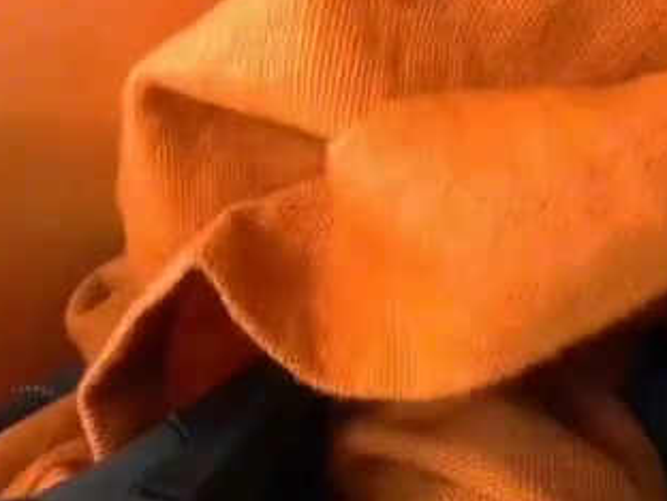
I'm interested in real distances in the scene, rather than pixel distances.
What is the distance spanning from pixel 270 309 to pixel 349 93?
0.023 meters

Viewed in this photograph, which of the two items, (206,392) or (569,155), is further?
(206,392)

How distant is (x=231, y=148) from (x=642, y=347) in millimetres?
61

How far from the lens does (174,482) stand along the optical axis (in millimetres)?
63

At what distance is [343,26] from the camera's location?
0.068m

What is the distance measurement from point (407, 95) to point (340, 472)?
0.043 m

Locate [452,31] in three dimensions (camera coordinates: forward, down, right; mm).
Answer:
(69, -22, 12)

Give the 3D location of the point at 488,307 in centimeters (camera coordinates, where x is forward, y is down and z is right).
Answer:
(6.1, 0.5, 1.4)

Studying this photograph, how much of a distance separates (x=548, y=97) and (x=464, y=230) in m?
0.017

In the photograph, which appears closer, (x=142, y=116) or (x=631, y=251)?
(x=631, y=251)

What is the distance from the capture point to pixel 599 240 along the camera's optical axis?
5.8 centimetres

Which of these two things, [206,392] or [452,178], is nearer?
[452,178]

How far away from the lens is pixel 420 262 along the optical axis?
0.066m

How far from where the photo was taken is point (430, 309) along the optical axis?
0.065 metres

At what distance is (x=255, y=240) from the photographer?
0.242 feet

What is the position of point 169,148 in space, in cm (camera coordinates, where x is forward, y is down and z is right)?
(8.2, -1.2, -1.9)

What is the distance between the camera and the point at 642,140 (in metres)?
0.060

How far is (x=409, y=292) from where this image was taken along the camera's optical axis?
0.067 metres

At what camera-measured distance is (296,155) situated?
0.264 feet
